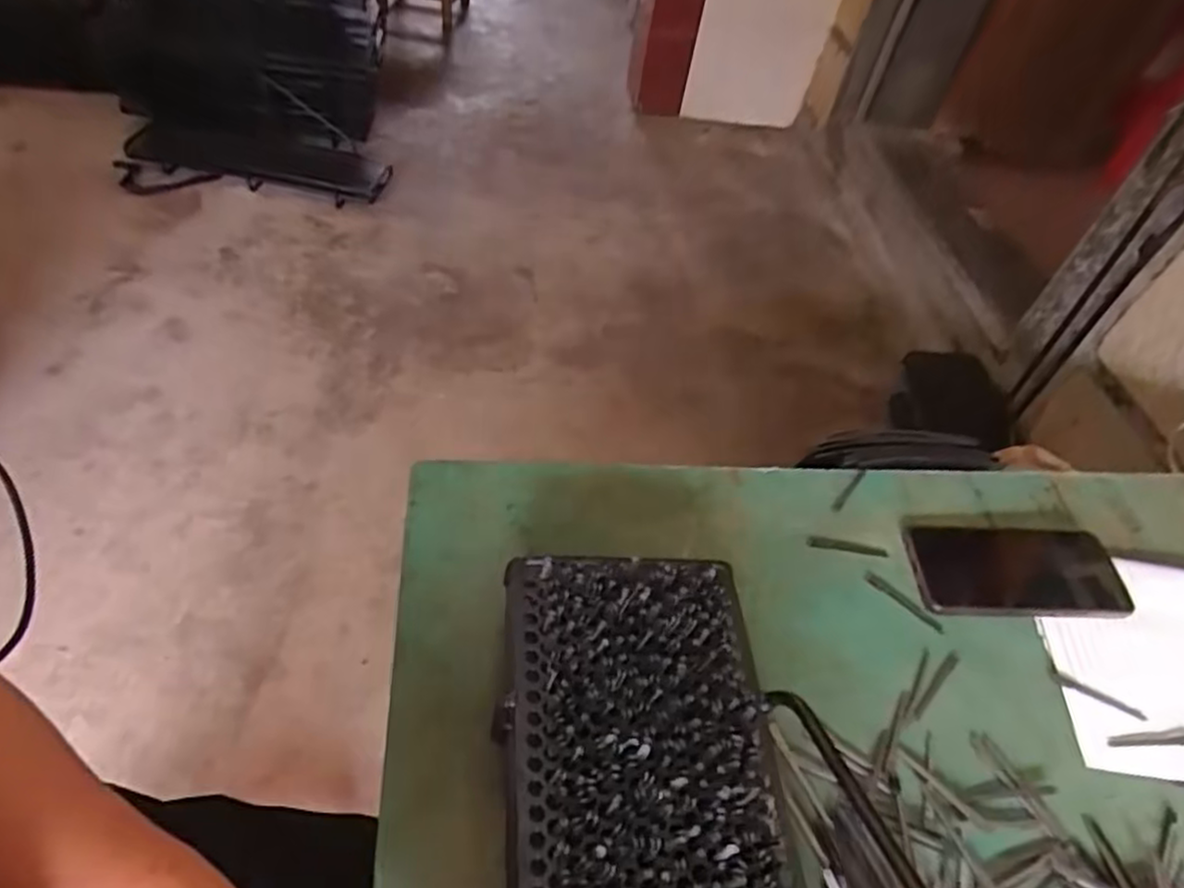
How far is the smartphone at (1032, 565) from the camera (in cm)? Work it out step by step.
Edge pixels: (912, 568), (1119, 575)
True span parallel to the image plane ≈ 16.4 cm
Span in pixels = √((1119 − 912)² + (575 − 568)²) = 207 px
Focal length ≈ 730 px
Depth = focal length × true span ÷ span in pixels = 730 × 16.4 ÷ 207 = 57.8 cm
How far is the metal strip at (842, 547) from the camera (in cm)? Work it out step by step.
Edge pixels: (806, 540), (888, 553)
True span parallel to the image plane ≈ 6.6 cm
Span in pixels = √((888 − 806)² + (553 − 540)²) = 83 px
Depth = focal length × true span ÷ span in pixels = 730 × 6.6 ÷ 83 = 58.0 cm
